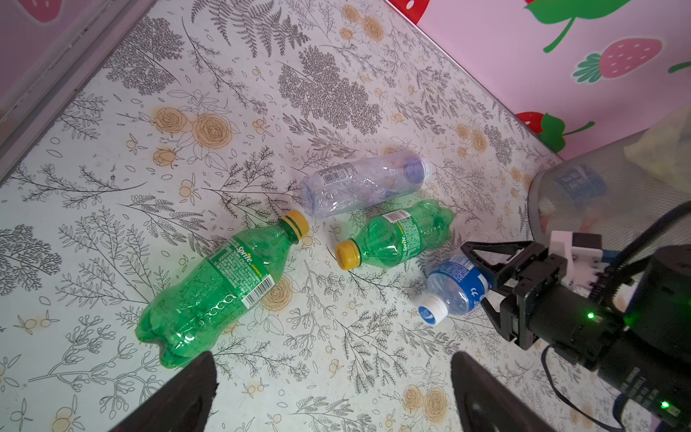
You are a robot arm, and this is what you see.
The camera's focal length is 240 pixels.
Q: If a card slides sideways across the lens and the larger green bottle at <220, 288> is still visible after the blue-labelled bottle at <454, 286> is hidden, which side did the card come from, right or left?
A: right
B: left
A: A
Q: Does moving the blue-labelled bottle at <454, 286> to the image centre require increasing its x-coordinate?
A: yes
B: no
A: B
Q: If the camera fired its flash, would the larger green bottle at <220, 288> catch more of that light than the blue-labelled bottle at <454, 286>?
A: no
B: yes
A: B
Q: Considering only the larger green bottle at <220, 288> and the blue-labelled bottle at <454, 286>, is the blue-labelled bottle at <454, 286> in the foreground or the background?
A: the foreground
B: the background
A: B
